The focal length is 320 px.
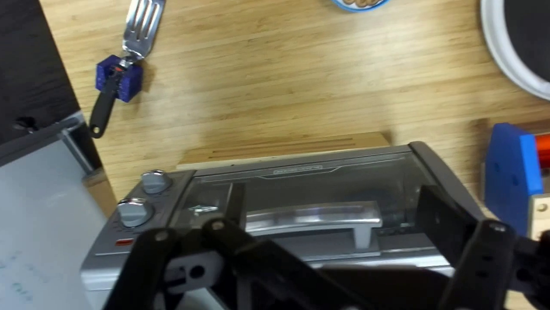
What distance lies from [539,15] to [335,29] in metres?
0.241

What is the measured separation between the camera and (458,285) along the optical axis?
0.079 meters

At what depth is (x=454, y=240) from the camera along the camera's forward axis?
0.424 ft

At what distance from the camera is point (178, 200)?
316 millimetres

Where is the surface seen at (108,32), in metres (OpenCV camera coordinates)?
(-0.245, -0.180, 0.468)

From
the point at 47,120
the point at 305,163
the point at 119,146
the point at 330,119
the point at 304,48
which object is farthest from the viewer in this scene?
the point at 47,120

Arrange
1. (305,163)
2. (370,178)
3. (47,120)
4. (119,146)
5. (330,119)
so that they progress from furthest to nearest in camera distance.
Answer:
(47,120) → (119,146) → (330,119) → (305,163) → (370,178)

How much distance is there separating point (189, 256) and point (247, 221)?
0.148 metres

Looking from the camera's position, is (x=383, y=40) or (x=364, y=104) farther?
(x=364, y=104)

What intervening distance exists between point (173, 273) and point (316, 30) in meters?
0.399

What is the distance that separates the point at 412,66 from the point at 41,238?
0.965 meters

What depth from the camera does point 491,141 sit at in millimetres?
437

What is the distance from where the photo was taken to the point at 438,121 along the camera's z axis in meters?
0.463

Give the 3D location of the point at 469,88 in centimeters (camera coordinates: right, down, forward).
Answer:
(27.1, -9.3, 44.3)

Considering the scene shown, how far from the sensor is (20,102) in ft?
4.467

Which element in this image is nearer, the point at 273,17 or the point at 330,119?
the point at 273,17

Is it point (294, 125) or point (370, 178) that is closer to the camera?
point (370, 178)

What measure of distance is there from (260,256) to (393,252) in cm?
20.5

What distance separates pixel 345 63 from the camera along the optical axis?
0.445 m

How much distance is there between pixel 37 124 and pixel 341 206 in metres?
1.587

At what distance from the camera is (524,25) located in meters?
0.389

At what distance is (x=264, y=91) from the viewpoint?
46.9 cm

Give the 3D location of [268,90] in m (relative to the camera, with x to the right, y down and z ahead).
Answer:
(-0.009, -0.095, 0.468)
